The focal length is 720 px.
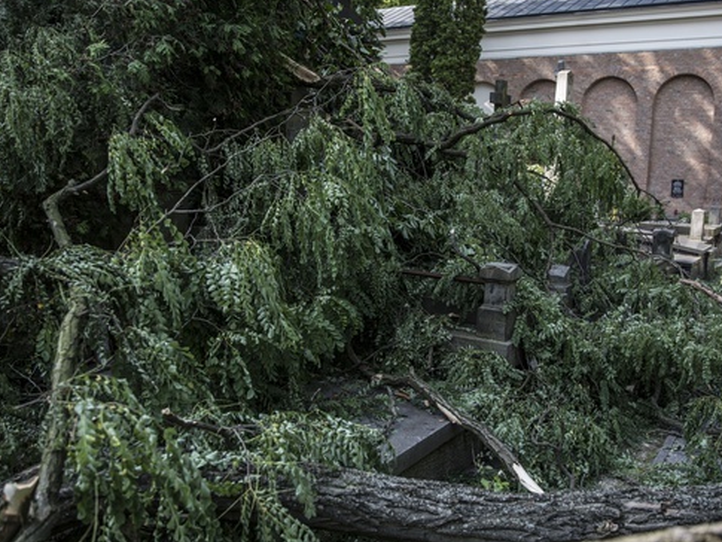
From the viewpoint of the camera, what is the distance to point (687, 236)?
45.5 ft

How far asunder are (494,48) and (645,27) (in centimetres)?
446

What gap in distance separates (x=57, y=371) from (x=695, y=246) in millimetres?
11254

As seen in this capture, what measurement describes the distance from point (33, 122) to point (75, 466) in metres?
2.47

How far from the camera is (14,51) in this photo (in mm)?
4437

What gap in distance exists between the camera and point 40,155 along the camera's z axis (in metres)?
4.25

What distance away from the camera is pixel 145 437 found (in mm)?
2211

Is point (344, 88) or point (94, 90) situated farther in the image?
point (344, 88)

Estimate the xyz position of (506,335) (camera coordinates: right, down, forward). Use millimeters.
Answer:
(1148, 509, 5569)

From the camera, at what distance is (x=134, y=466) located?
7.16ft

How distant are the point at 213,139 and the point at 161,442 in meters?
3.10

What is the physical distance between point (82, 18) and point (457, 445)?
375 cm

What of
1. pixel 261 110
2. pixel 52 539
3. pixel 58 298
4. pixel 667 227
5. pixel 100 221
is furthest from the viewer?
pixel 667 227

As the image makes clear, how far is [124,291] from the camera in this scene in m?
3.28

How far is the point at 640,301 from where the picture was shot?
628cm

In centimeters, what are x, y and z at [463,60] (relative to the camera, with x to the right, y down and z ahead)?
(279, -570, 1942)

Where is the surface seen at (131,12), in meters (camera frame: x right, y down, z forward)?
(-1.51, -1.71, 4.89)

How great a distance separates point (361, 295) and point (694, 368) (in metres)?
2.50

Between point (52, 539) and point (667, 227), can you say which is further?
point (667, 227)

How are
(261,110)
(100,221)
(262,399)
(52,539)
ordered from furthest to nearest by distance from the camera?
1. (261,110)
2. (100,221)
3. (262,399)
4. (52,539)

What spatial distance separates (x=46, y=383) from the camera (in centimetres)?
391

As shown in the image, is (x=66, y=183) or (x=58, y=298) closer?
(x=58, y=298)

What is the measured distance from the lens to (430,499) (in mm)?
2947
